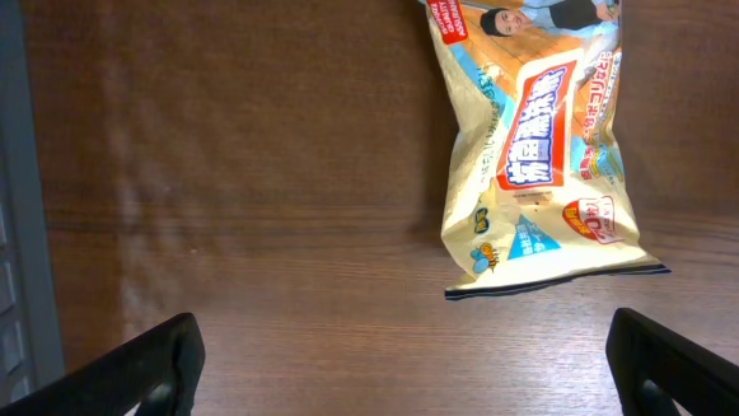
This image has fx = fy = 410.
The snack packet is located nineteen centimetres from the end effector's fingertips.
